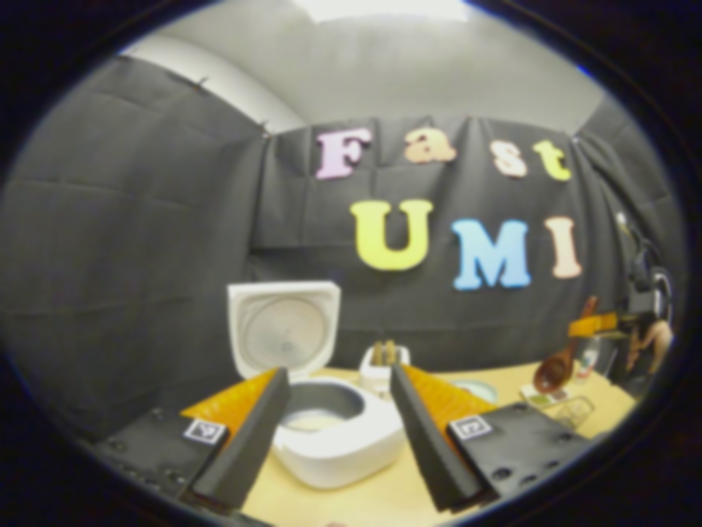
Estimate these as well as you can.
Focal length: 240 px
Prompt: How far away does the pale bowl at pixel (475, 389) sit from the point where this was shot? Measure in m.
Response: 0.602 m from the camera.

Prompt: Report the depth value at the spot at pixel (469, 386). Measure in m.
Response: It's 0.622 m away.

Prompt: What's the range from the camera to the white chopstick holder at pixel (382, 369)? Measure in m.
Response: Roughly 0.553 m.

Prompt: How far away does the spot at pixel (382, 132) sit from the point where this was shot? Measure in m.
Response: It's about 1.050 m away.

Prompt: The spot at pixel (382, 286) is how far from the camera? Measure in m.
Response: Somewhere near 0.957 m.

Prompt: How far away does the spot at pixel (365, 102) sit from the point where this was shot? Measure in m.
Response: Looks like 2.363 m.

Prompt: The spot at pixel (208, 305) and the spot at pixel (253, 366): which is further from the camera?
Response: Looks like the spot at pixel (208, 305).

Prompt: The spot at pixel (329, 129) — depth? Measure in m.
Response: Its depth is about 1.137 m.

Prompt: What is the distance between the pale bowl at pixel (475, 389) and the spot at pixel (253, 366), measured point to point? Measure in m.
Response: roughly 0.703 m

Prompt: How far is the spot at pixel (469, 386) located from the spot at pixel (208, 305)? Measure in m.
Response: Somewhere around 1.082 m.

